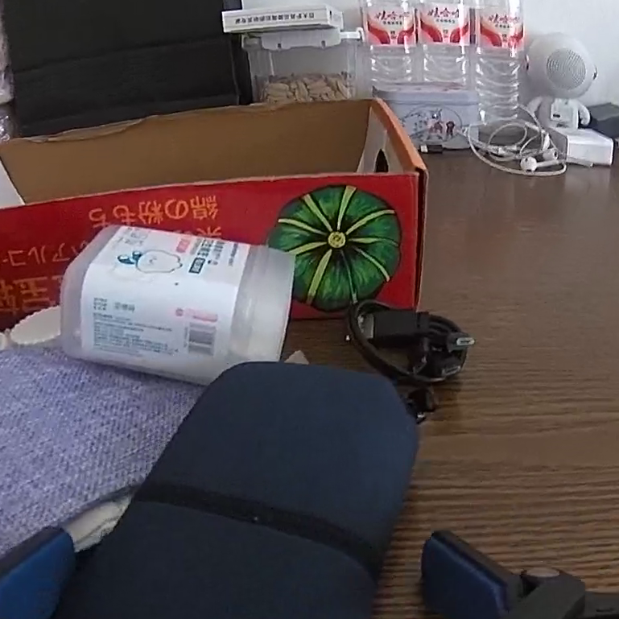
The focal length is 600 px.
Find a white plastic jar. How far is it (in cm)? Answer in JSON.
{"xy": [185, 307], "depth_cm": 20.5}
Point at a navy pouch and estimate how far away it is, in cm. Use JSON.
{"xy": [230, 587], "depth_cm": 12.7}
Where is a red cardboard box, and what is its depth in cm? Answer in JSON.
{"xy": [323, 183], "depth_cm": 23.4}
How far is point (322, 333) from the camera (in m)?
0.265
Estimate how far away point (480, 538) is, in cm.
16.5
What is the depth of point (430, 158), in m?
0.513
